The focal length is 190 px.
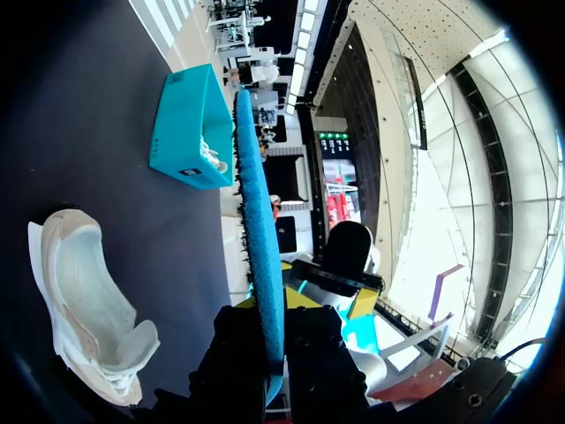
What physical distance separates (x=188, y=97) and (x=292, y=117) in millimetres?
8173

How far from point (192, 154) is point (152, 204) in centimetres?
15.7

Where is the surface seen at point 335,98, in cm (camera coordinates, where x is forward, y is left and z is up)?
(687.3, -242.7, 524.7)

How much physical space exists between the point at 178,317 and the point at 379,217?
19.527ft

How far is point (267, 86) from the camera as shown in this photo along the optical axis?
6.326 meters

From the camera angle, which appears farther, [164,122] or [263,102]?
[263,102]

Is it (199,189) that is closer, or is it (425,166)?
(199,189)

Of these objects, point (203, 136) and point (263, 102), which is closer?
point (203, 136)

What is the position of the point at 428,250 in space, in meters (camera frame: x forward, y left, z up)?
(3.719, -3.893, -0.893)

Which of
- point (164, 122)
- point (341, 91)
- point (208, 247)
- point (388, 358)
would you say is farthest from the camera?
point (341, 91)

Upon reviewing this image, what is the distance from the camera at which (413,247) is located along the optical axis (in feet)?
14.176

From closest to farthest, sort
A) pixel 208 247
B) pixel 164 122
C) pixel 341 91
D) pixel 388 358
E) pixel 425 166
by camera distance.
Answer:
pixel 164 122
pixel 208 247
pixel 388 358
pixel 425 166
pixel 341 91

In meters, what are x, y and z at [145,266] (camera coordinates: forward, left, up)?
(0.314, 0.290, -0.107)

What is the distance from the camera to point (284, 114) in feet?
24.260

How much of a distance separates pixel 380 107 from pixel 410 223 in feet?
12.172

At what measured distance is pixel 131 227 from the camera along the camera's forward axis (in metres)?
0.284

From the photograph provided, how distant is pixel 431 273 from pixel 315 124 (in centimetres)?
696.8

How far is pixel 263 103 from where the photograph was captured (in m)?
6.656

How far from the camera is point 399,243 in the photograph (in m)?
4.916

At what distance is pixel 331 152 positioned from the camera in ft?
23.056

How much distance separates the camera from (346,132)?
693.1cm

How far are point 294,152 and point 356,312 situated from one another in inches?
306.04

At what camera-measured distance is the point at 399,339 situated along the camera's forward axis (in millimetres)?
2242
